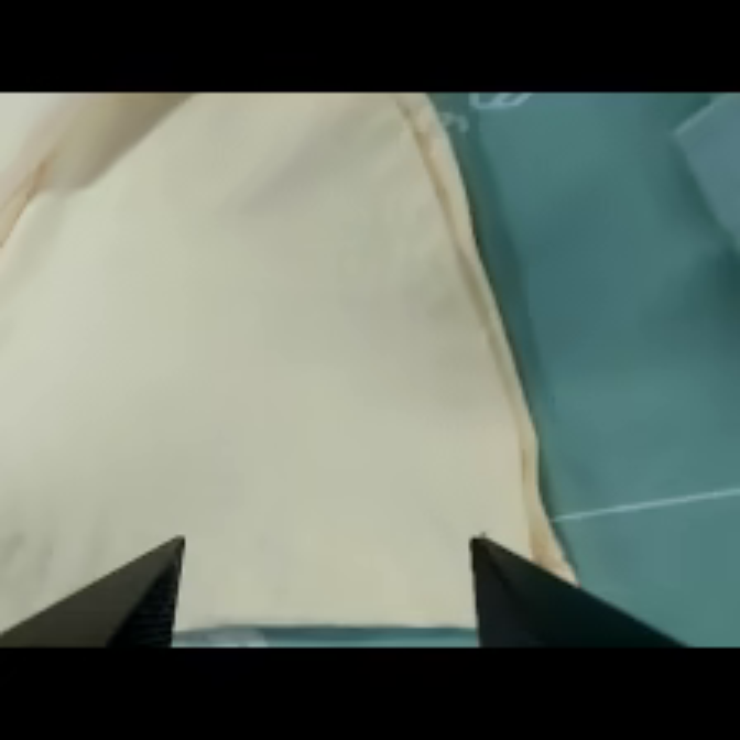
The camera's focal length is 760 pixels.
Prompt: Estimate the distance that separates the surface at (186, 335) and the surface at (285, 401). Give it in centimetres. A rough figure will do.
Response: 6 cm

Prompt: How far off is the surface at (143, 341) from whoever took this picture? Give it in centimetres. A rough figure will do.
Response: 34 cm

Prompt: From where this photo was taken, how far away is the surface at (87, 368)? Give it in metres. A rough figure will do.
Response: 0.37 m

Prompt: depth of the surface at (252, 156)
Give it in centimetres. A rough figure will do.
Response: 27 cm

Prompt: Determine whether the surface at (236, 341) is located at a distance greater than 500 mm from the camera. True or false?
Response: false

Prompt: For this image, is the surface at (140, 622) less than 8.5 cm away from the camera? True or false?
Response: false

